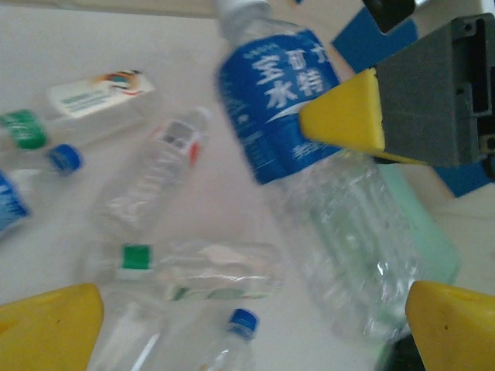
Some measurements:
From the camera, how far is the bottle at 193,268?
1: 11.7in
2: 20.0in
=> 1: 11.7in
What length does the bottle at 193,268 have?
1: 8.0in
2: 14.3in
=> 1: 8.0in
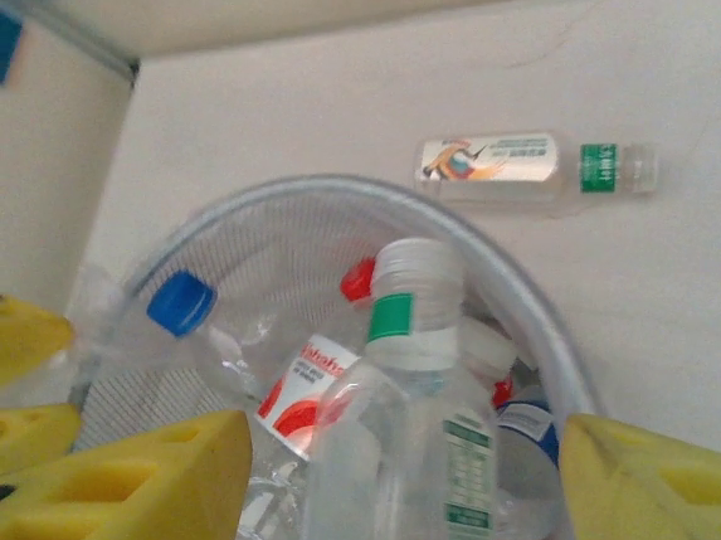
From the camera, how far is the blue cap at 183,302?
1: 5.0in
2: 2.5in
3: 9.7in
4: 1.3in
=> 3: 9.7in
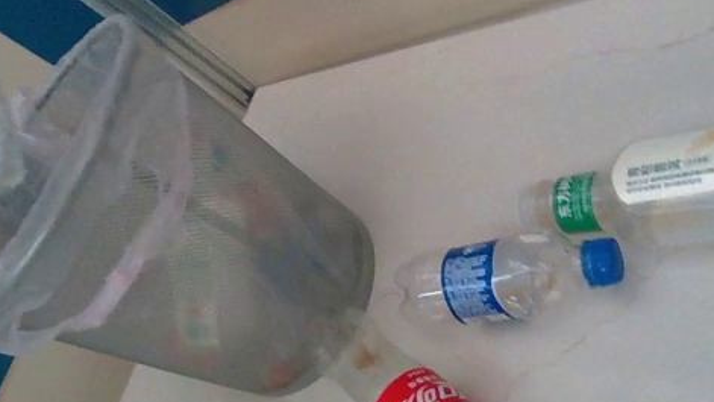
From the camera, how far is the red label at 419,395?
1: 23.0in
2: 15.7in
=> 2: 15.7in
